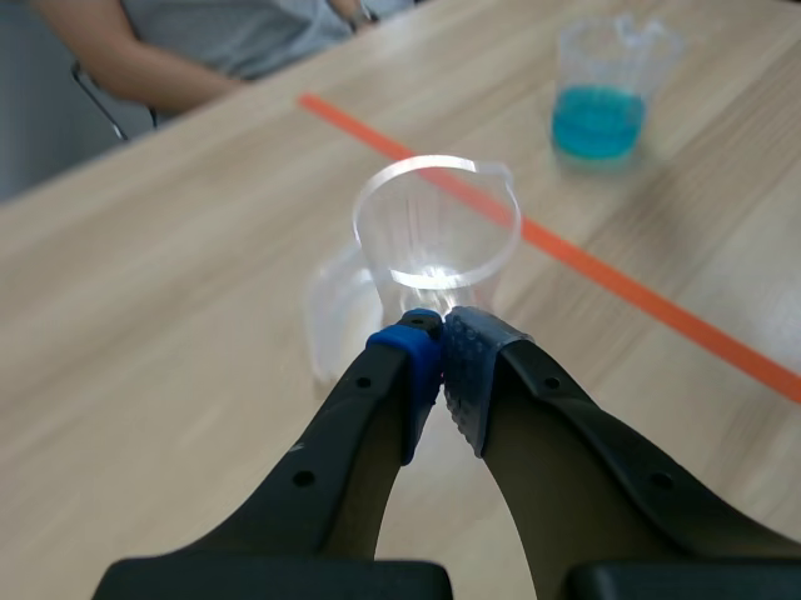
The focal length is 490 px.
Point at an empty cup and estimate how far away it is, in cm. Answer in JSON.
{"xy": [437, 239], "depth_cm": 34.0}
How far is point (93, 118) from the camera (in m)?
0.831
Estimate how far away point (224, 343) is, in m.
0.335
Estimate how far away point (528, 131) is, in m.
0.464
